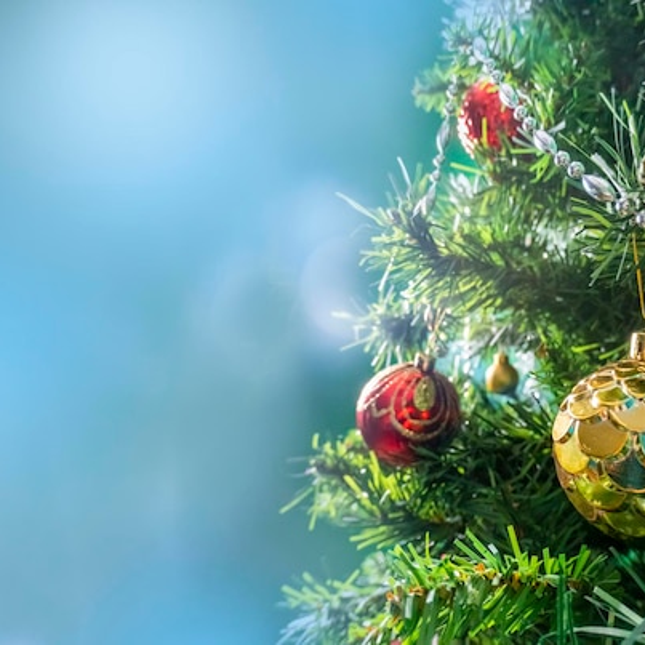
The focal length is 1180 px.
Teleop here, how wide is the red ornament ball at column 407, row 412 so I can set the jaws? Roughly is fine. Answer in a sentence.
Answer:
The real-world width of the red ornament ball at column 407, row 412 is close to 59 millimetres.
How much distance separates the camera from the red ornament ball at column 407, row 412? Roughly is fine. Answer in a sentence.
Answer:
The red ornament ball at column 407, row 412 appears at a camera distance of 668 millimetres.
